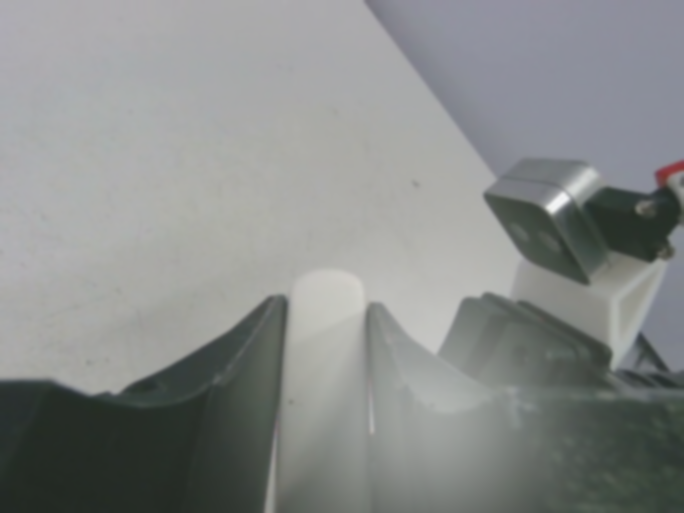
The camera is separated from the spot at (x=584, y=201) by 14 cm.
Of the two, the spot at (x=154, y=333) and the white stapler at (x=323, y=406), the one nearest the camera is the white stapler at (x=323, y=406).
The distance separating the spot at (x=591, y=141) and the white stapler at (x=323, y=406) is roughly 63 cm.
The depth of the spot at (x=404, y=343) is 10 cm.
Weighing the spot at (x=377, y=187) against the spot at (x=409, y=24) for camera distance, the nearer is the spot at (x=377, y=187).
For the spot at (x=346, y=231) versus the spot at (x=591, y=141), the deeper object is the spot at (x=591, y=141).
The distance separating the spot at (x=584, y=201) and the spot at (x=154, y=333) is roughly 29 cm.
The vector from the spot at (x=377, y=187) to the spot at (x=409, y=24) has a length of 38 cm.
